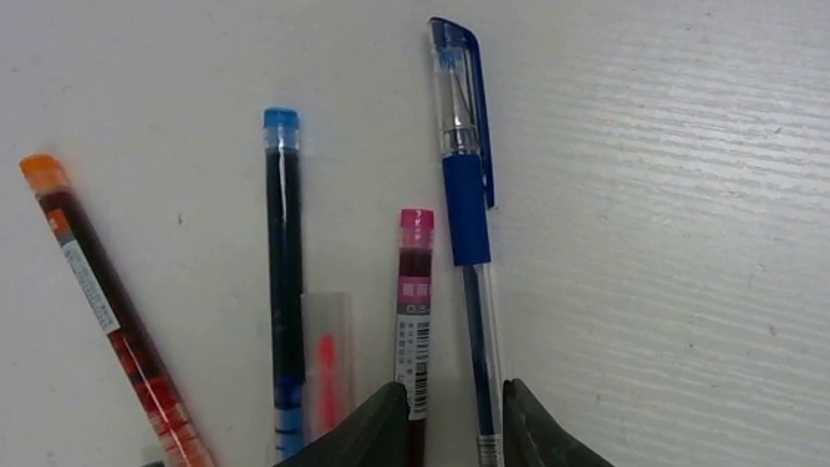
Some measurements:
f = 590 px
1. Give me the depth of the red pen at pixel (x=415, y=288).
161 mm
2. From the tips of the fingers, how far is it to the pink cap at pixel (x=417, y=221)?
48 mm
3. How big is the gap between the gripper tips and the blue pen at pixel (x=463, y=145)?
66 mm
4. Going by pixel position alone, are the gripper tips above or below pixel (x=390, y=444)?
above
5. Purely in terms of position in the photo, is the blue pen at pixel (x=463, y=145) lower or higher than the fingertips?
higher
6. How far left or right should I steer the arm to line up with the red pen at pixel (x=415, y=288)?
11 mm left
